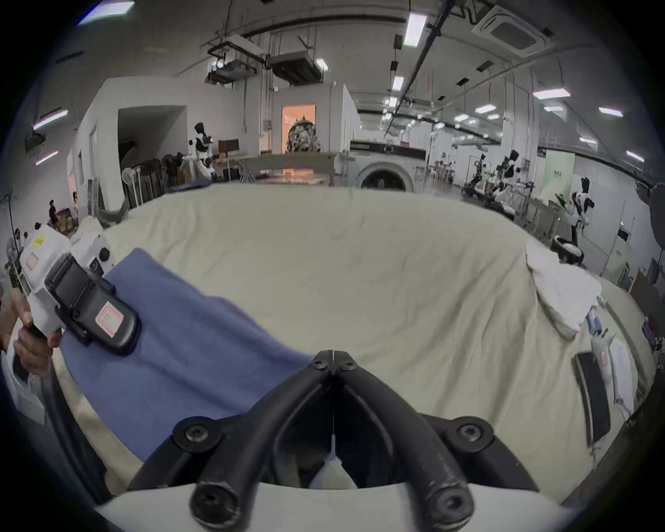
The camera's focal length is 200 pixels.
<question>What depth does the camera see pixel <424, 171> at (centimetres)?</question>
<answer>The depth is 126.9 cm.</answer>
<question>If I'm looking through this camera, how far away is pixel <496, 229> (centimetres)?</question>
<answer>I'd estimate 53.9 cm.</answer>
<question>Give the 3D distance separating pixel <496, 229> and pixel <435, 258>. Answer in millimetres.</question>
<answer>Roughly 450 mm.</answer>
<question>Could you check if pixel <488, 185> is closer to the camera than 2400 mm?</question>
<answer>Nope</answer>
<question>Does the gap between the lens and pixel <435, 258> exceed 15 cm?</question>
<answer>Yep</answer>
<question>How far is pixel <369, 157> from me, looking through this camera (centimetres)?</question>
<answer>It's roughly 128.9 cm from the lens.</answer>
